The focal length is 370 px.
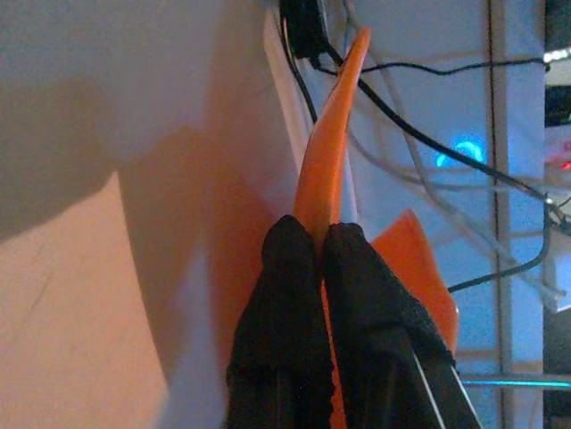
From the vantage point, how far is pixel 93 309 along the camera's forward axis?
0.274 ft

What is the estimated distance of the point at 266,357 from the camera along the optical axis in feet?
0.19

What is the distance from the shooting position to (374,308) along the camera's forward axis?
0.06 metres

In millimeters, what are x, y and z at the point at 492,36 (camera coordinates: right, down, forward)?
(224, -196, 393)

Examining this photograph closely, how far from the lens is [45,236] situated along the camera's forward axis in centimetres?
7.5

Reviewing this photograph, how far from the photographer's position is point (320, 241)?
3.58 inches

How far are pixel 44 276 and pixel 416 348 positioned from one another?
7.4cm

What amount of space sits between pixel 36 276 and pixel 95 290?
0.048 feet

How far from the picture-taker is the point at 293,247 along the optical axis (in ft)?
0.27

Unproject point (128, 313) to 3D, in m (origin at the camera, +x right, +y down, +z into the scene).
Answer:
(-0.041, 0.025, 0.092)

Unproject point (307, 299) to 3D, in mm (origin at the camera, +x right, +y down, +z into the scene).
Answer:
(4, 16, 67)

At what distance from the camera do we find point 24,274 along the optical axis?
7.0cm

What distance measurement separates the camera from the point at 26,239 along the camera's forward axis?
0.233ft

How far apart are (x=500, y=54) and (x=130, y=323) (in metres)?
0.46

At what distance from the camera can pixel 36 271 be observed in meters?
0.07

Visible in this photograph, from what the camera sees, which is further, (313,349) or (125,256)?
(125,256)

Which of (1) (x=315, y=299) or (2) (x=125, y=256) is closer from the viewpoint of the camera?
(1) (x=315, y=299)

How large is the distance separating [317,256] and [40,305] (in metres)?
0.06

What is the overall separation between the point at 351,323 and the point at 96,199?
0.07 m

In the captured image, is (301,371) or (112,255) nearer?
(301,371)
